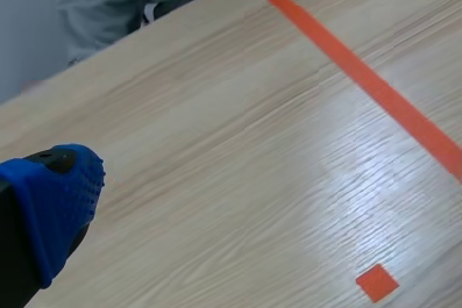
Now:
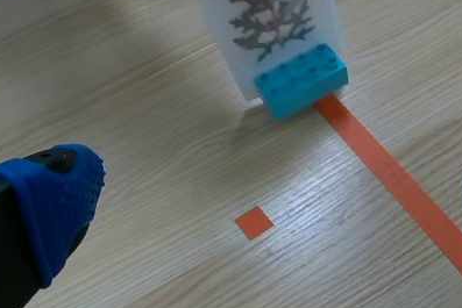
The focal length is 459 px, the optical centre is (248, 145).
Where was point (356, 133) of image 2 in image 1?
out of view
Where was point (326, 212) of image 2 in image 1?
[458, 269]
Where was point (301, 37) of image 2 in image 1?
moved
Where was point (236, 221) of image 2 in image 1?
[358, 280]
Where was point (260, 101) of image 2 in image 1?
moved
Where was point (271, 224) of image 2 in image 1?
[397, 285]
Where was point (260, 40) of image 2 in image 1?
moved
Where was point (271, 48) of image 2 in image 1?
moved
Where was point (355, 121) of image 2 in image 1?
out of view
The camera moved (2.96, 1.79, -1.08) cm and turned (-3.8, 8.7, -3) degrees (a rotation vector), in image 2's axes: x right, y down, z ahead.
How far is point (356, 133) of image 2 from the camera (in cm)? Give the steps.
Same point in image 1: out of view, so can't triangulate
Depth by eye ≈ 35.1 cm
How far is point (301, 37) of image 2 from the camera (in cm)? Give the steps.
Same point in image 1: it moved, so can't triangulate
Depth by eye ≈ 34.7 cm
